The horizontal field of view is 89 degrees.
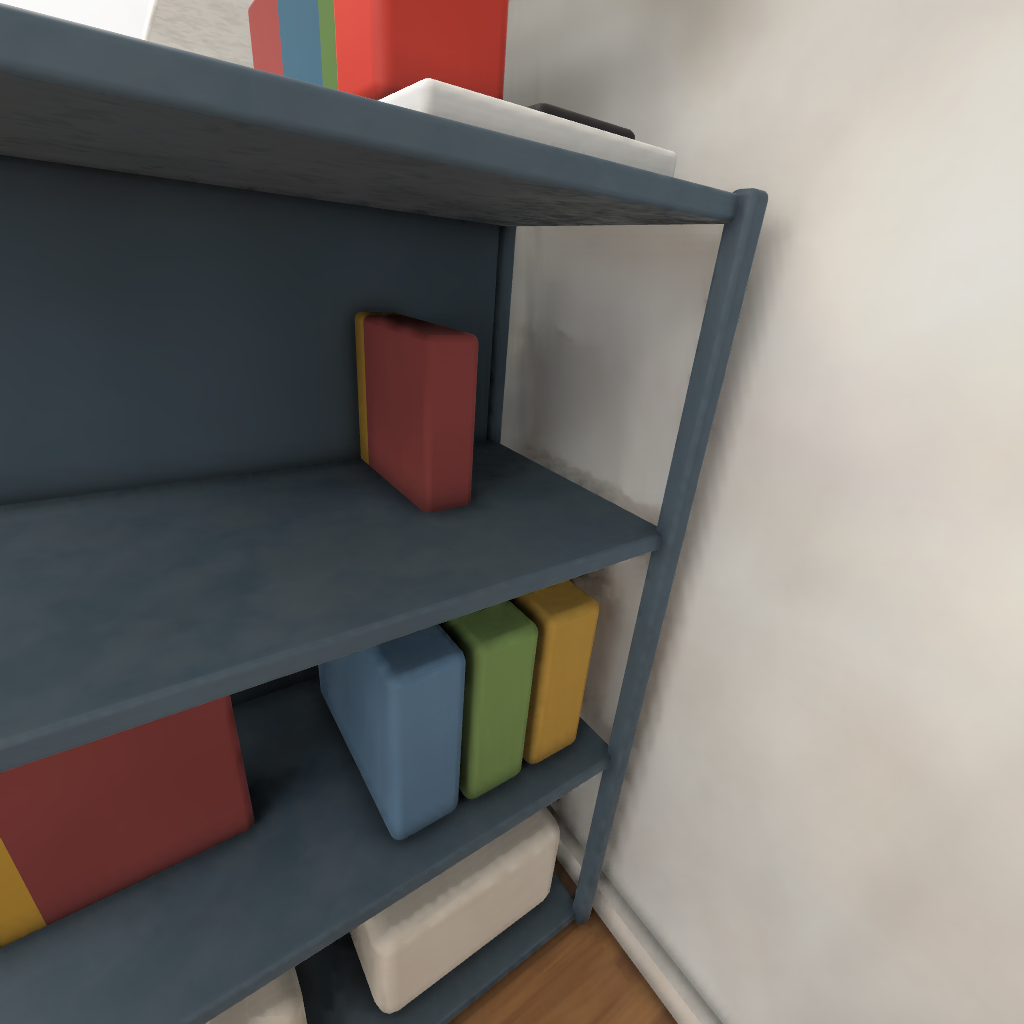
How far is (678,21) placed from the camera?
0.595 m

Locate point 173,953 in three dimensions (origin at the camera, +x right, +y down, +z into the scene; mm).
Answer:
(-360, 470, 555)

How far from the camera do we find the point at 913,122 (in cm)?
44.5

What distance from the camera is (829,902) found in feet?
2.119

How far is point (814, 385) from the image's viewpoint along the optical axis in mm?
549

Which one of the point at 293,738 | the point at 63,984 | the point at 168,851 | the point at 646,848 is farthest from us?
the point at 646,848

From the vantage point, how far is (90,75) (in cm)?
23.4

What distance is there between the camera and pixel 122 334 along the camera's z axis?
23.22 inches

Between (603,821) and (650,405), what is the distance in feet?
2.260

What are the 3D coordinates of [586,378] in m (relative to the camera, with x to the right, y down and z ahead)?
(0.117, -0.210, 0.821)

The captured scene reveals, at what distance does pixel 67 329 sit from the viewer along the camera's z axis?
562mm

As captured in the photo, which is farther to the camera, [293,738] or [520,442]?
[520,442]

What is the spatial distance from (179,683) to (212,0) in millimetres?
1560

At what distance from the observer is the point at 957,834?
51.8 centimetres

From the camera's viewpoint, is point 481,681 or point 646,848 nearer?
point 481,681

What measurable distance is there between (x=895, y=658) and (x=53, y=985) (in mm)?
914

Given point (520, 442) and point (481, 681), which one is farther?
point (520, 442)

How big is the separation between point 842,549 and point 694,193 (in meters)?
0.387

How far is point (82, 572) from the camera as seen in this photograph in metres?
0.485

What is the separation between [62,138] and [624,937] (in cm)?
132.3

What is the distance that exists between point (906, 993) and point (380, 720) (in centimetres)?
67.1

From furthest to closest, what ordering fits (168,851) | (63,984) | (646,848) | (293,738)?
(646,848) > (293,738) > (168,851) > (63,984)

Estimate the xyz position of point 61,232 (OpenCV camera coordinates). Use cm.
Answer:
(-45.9, -28.4, 53.0)
